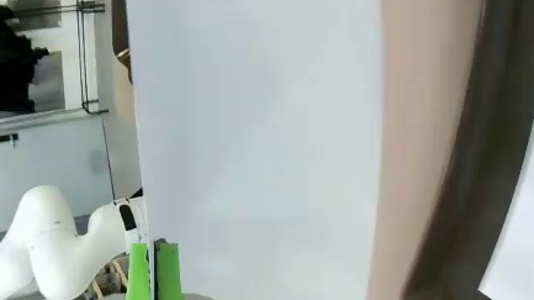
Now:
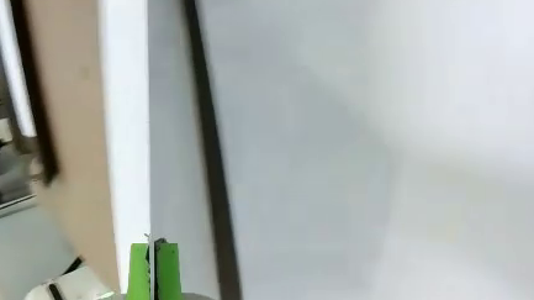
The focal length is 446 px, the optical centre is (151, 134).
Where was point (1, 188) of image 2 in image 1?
[35, 97]
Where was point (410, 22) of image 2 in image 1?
out of view
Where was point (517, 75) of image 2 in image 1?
out of view
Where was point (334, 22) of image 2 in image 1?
out of view
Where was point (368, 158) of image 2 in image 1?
out of view
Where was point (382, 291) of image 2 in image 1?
out of view
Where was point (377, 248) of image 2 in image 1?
out of view
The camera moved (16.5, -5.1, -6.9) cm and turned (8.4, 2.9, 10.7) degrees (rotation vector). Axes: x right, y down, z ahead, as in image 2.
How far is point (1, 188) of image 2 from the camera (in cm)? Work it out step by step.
Same point in image 1: (35, 97)
Lens distortion: too large to triangulate
Depth ≈ 432.6 cm
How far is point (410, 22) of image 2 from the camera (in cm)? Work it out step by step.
Same point in image 1: out of view, so can't triangulate
Depth ≈ 13.7 cm
